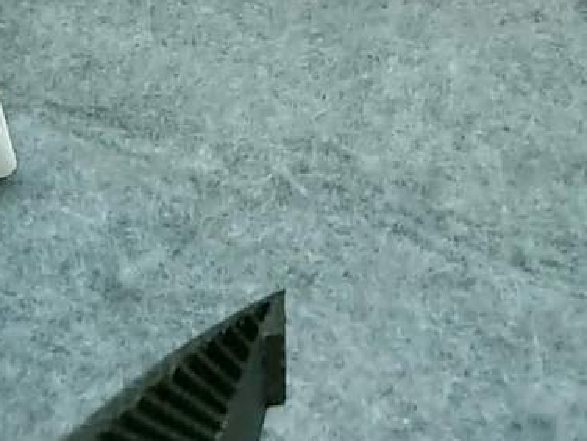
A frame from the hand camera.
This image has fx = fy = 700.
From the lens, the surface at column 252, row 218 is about 7.5 in away.
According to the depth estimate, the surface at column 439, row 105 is 8.0 in from the camera.
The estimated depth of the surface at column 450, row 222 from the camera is 7.5 in.
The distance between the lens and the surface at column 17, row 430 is 6.8 in.
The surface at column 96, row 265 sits 7.4 in from the camera.
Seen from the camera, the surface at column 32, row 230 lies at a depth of 7.5 in.
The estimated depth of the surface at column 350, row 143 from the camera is 7.9 in.
